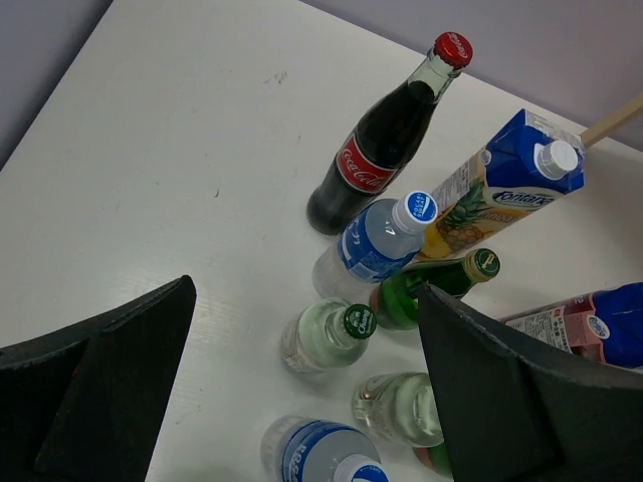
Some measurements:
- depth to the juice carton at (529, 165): 335 mm
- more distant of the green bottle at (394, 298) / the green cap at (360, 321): the green bottle
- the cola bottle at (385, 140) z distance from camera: 338 mm
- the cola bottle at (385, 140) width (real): 56 mm
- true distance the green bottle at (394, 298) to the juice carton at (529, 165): 185 mm
